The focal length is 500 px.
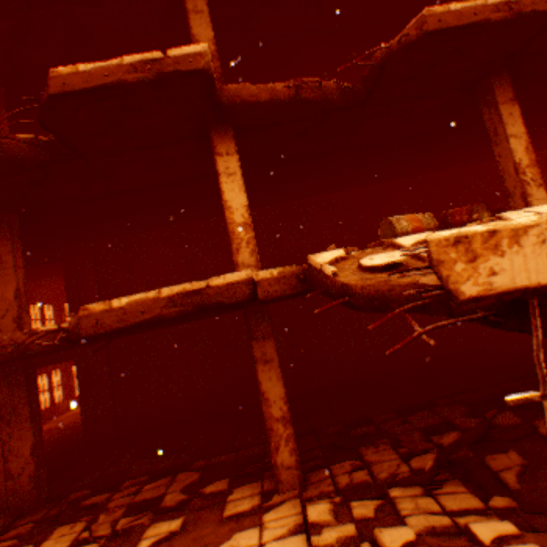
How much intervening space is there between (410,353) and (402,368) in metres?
0.80

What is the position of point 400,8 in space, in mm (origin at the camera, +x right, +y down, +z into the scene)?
(3035, -6297, 10878)

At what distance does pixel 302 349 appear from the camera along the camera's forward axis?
1568 centimetres

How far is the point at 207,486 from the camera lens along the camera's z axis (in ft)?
29.3

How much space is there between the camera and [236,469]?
9.77 metres

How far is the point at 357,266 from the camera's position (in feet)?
17.6

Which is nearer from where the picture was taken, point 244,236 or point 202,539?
point 202,539

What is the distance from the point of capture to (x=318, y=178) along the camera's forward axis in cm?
1348

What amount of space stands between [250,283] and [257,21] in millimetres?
7156

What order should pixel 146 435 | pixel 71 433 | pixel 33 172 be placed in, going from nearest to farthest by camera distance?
pixel 33 172
pixel 146 435
pixel 71 433

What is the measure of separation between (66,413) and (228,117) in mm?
20020

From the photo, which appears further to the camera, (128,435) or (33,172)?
(128,435)

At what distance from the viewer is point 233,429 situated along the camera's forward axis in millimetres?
12589

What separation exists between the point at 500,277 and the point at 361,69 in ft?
40.1

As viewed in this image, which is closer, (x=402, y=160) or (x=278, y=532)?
(x=278, y=532)

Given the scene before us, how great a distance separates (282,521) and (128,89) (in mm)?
5867

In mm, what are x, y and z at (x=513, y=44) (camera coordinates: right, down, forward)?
(3790, -3605, 7177)

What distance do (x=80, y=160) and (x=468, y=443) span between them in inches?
318

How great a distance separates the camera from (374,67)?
293 inches

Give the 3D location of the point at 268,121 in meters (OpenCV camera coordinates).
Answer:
(-0.08, -2.65, 8.34)

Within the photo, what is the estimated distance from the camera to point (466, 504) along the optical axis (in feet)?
21.5

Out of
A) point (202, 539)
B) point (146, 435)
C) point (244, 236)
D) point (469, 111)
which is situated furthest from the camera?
point (146, 435)

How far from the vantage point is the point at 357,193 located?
1595 cm
